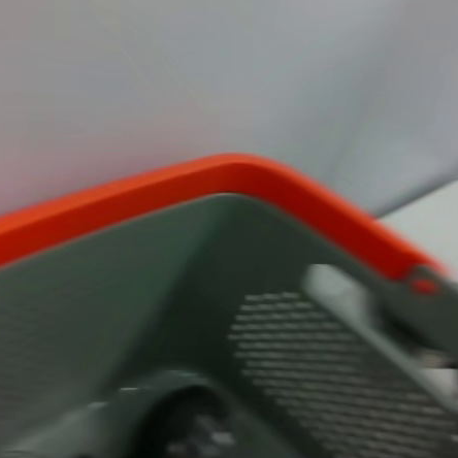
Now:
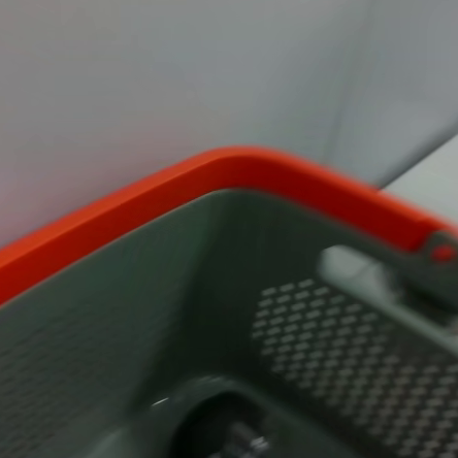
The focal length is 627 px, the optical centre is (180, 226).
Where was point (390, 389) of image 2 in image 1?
[350, 408]
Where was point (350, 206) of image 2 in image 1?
[344, 229]
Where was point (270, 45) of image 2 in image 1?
[294, 66]
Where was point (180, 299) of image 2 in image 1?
[167, 291]
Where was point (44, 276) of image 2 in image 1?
[51, 246]
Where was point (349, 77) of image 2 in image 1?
[360, 109]
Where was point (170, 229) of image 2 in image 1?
[172, 222]
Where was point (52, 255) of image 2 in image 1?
[61, 227]
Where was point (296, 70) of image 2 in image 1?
[313, 93]
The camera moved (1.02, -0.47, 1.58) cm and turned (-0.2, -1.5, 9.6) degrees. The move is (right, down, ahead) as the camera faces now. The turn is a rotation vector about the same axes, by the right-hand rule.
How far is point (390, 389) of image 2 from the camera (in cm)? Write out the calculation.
Same point in image 1: (350, 408)
Lens distortion: small
With the camera's turn undone = (350, 408) rotated by (0.2, 1.5, -9.6) degrees = (396, 375)
Disparity in y = 375 − 389 = -14 px
Pixels from centre = 375 − 226 = 149 px
Depth = (focal length × move down − pixels from centre × move ahead) ÷ disparity = (627 × (-0.47) − 149 × 1.58) ÷ (-14) = (-294.69 − 235.42) ÷ (-14) = -530.11 ÷ (-14) = 37.9 cm
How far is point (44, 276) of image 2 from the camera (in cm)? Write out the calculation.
Same point in image 1: (51, 246)
Lens distortion: small
With the camera's turn undone = (51, 246) rotated by (0.2, 1.5, -9.6) degrees = (73, 263)
Disparity in x = 73 − 44 = 29 px
Pixels from centre = 73 − 180 = -107 px
Depth = (focal length × move right − pixels from centre × move ahead) ÷ disparity = (627 × 1.02 − (-107) × 1.58) ÷ 29 = (639.54 − (-169.06)) ÷ 29 = 808.6 ÷ 29 = 27.9 cm
